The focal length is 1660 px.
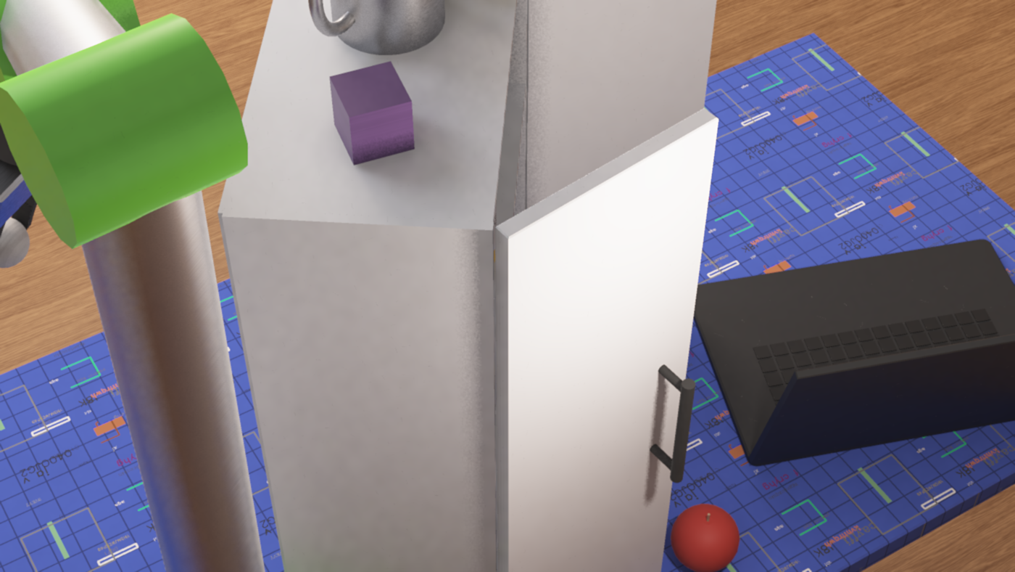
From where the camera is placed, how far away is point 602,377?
4.112 ft

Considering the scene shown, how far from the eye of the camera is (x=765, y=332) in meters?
1.781

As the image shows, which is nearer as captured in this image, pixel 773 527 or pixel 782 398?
pixel 782 398

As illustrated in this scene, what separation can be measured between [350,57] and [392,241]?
0.170 metres

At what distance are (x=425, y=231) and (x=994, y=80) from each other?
236.1cm

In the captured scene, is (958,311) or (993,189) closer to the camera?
(958,311)

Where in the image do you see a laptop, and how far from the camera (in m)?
[860, 325], 1.787 m

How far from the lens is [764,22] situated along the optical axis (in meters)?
3.300

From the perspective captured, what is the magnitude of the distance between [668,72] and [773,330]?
1.248 ft

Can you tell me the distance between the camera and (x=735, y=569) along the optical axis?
159.7cm

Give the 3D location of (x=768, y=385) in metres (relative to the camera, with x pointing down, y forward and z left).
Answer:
(0.103, 1.731, -0.272)

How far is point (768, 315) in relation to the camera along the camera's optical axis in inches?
70.72

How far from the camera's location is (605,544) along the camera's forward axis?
1442 mm

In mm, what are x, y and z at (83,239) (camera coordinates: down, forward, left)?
(-23, 829, 212)

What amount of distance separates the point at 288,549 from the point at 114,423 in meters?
0.425

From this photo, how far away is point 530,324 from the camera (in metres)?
1.139

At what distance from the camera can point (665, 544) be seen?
1615 mm
